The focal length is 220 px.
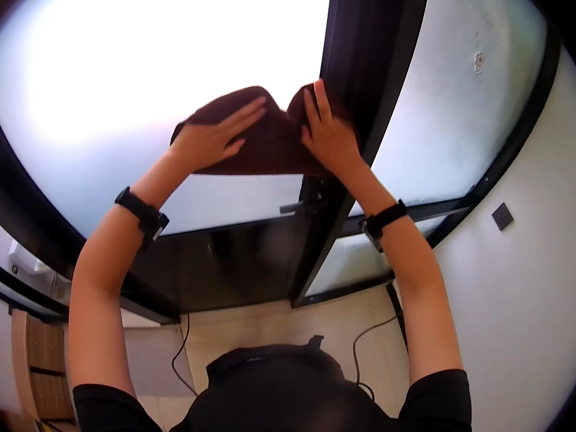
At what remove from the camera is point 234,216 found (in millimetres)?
531

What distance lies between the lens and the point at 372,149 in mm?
351

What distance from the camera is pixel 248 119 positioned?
311 mm

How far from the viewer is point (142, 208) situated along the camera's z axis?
0.234 m

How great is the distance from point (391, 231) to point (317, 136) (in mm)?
185

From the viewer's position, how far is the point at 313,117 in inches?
12.53

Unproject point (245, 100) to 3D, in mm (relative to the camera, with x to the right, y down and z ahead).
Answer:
(-60, -168, 285)

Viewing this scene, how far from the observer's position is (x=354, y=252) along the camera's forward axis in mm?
1045

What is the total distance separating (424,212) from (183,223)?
2.529 feet

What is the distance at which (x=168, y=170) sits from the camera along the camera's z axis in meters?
0.269

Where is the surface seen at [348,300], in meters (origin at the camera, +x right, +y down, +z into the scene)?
(0.417, 0.565, 1.382)

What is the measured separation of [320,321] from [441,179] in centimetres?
102.9

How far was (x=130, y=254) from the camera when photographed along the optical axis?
225 mm

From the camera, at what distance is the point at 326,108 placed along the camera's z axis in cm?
30.1

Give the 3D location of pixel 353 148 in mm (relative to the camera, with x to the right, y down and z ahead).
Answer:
(105, -108, 330)
